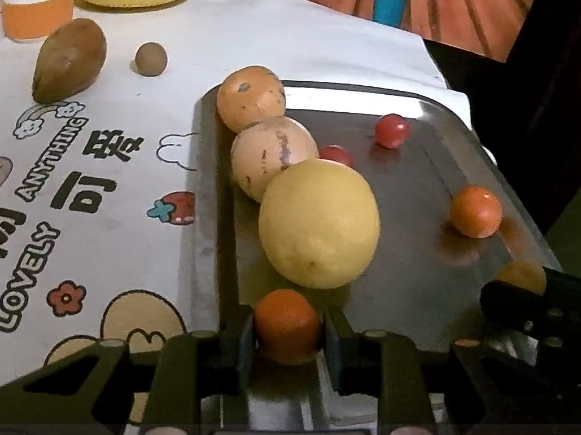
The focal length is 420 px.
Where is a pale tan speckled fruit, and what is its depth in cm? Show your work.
Location: (275, 157)
Endpoints: (233, 180), (303, 126)
Size in pixels = sqrt((303 - 233)**2 + (180 - 126)**2) = 88 px
Actual size ~ 4.8 cm
Distance from the camera = focal length * actual size / size in pixels = 420 * 4.8 / 88 = 22.9 cm
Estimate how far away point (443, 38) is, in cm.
84.1
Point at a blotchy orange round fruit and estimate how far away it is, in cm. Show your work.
Location: (250, 98)
Endpoints: (217, 110), (282, 84)
Size in pixels = sqrt((282 - 217)**2 + (110 - 84)**2) = 70 px
Actual size ~ 4.6 cm
Distance from the camera = focal length * actual size / size in pixels = 420 * 4.6 / 70 = 27.6 cm
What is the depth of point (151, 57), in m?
0.312
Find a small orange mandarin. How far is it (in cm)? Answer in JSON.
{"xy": [287, 332], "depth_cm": 13.8}
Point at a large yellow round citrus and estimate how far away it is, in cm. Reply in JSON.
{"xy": [319, 223], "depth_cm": 16.7}
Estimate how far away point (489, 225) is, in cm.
23.0
